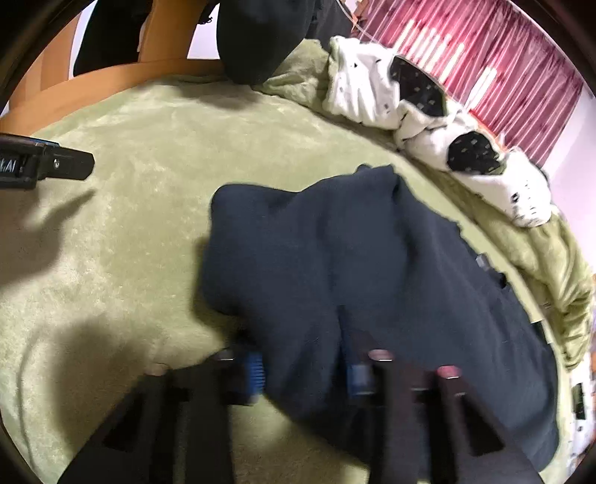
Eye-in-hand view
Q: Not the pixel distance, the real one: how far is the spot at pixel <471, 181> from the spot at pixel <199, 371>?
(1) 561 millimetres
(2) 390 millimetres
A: 1
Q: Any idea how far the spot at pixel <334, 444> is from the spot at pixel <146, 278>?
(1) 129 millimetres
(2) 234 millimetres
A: 1
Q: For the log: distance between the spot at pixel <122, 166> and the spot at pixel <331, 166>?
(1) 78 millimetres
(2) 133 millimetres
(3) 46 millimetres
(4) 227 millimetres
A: 4
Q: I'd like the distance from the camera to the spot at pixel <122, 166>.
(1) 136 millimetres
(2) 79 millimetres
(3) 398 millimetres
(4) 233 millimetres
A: 1
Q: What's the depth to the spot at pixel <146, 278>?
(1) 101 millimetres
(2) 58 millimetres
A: 1
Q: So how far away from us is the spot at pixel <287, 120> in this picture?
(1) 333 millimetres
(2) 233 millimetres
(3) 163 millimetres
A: 1
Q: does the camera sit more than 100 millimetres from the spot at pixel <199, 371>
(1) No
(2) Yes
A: 1
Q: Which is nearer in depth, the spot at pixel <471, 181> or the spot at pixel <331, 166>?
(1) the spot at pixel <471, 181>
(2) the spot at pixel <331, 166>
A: 2
